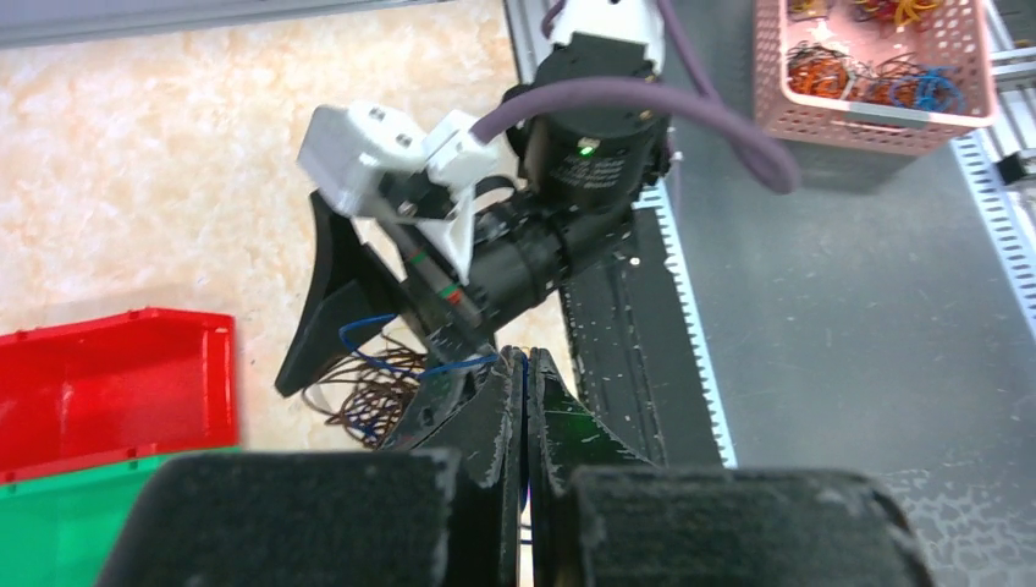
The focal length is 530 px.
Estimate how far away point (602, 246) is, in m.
0.285
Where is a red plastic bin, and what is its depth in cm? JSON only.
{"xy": [116, 384], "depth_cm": 49.6}
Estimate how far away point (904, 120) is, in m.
0.508
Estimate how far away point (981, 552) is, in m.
0.480
